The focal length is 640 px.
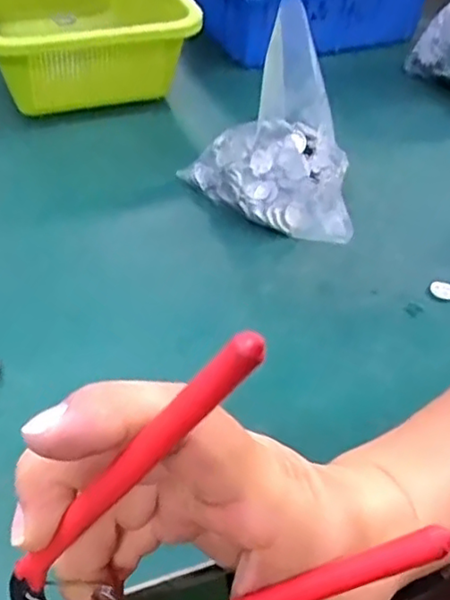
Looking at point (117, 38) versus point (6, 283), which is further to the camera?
point (117, 38)

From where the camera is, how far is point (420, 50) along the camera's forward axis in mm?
675

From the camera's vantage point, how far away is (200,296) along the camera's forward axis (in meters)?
0.433

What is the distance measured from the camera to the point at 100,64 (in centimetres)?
55.0

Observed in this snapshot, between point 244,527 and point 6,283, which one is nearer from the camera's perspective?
point 244,527

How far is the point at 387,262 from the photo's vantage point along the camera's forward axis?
475mm

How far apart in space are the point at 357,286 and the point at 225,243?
100 mm

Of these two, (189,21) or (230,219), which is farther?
(189,21)

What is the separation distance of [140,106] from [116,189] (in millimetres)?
125

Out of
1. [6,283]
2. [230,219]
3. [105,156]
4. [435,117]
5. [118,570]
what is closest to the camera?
[118,570]

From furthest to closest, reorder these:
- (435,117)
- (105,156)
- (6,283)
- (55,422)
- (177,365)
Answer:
(435,117)
(105,156)
(6,283)
(177,365)
(55,422)

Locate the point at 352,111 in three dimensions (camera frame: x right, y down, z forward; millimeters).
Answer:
(118, -173, 632)

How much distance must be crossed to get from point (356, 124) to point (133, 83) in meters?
0.201

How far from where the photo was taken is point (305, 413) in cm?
36.2

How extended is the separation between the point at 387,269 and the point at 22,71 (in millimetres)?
331

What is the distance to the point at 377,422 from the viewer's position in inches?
14.42

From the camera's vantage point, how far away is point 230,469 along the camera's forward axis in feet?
0.516

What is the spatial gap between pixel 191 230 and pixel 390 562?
1.168 feet

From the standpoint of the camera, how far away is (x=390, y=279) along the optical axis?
1.506ft

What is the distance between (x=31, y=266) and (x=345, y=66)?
41.1 cm

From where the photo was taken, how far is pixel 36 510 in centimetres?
16.0

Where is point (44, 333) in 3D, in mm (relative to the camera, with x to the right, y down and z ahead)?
(-113, 22, 401)

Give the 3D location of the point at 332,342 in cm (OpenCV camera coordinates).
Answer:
(6.8, 2.8, 40.7)
